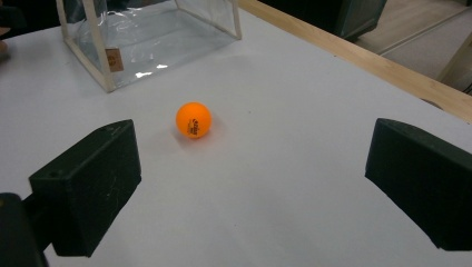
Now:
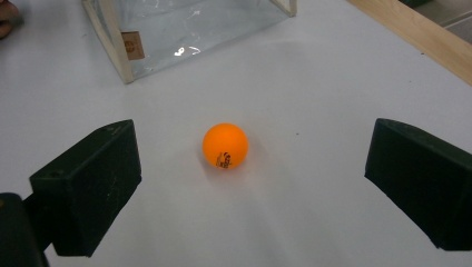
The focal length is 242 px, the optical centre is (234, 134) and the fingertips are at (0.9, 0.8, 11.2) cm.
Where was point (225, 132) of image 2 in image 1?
[192, 106]
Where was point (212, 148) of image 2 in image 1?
[183, 118]
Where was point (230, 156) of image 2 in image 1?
[198, 122]
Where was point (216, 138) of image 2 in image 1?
[186, 111]
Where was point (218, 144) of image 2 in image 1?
[188, 114]
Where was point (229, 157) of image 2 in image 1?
[197, 123]
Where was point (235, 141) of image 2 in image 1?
[201, 112]
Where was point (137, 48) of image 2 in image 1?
[118, 62]
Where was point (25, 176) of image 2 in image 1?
[23, 177]
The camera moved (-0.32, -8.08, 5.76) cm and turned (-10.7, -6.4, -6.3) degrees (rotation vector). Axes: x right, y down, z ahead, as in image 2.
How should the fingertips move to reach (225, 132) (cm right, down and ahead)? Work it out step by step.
Match in image 1: (192, 106)
Lens distortion: small
Without the rotation = (192, 106) rotated by (10.7, 6.4, 6.3) degrees = (224, 56)
Shift in y = 56 - 132 = -76 px
Pixels from centre = 56 - 134 = -78 px
Depth = (focal length * move down - pixels from centre * move ahead) / shift = (242 * (-8.08) - (-78) * 5.76) / (-76) = (-1955.36 - (-449.28)) / (-76) = -1506.08 / (-76) = 19.8 cm
Right of the camera = (x - centre x) * depth / focal length = (225 - 234) * 19.8 / 242 = -0.7 cm
Down from the camera = (y - centre y) * depth / focal length = (132 - 134) * 19.8 / 242 = -0.2 cm
From the fingertips = (right, down, depth) - fingertips = (-0.7, -0.2, 19.8) - (0.9, 0.8, 11.2) = (-1.6, -1.0, 8.6) cm
If I closed now, would that point be between the fingertips? no
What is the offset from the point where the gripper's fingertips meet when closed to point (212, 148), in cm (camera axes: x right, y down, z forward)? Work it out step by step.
Match in image 1: (183, 118)
Lens distortion: small
Without the rotation = (183, 118) rotated by (10.7, 6.4, 6.3) degrees = (214, 68)
Shift in y = 68 - 148 = -80 px
Pixels from centre = 68 - 134 = -66 px
Depth = (focal length * move down - pixels from centre * move ahead) / shift = (242 * (-8.08) - (-66) * 5.76) / (-80) = (-1955.36 - (-380.16)) / (-80) = -1575.2 / (-80) = 19.7 cm
Right of the camera = (x - centre x) * depth / focal length = (212 - 234) * 19.7 / 242 = -1.8 cm
Down from the camera = (y - centre y) * depth / focal length = (148 - 134) * 19.7 / 242 = 1.1 cm
From the fingertips = (right, down, depth) - fingertips = (-1.8, 1.1, 19.7) - (0.9, 0.8, 11.2) = (-2.7, 0.3, 8.5) cm
If I closed now, would that point be between the fingertips? no
